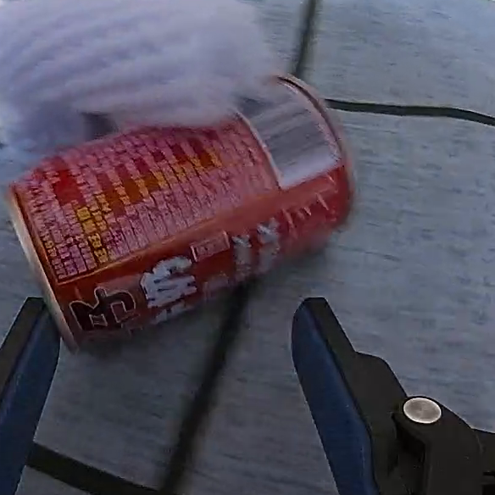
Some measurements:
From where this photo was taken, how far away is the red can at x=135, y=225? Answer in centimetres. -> approximately 11.8 centimetres
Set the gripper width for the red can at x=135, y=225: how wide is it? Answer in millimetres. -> approximately 44 millimetres
